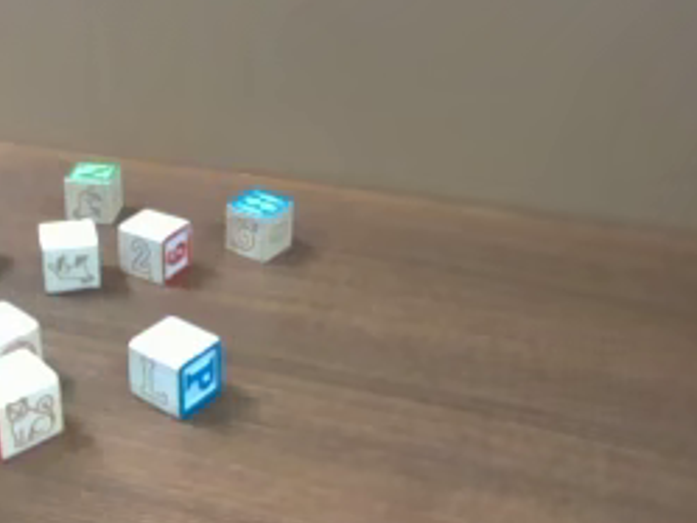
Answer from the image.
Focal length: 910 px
Prompt: Would you say the blue-faced cube located at <174, 350> is wider than 20 mm? True or false?
Response: True.

Prompt: Right or left? Which way must the blue-faced cube located at <174, 350> be moved for it to appear horizontally centred in the photo?
Response: right

